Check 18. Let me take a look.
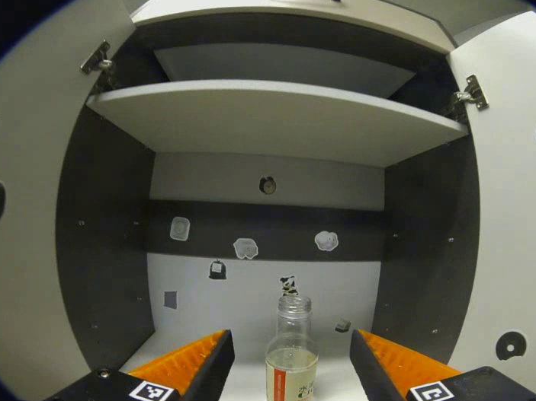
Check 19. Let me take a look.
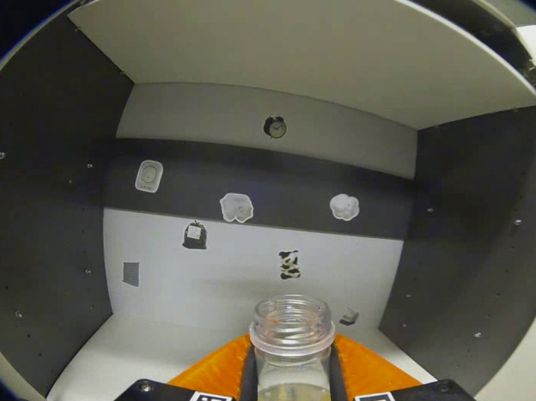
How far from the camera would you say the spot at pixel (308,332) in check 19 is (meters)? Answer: 0.106
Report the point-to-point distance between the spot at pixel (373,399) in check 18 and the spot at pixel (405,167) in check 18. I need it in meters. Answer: 0.419
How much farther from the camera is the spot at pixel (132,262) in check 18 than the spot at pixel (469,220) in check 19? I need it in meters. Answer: 0.147
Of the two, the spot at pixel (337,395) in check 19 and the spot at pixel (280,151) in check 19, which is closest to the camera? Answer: spot at pixel (337,395) in check 19
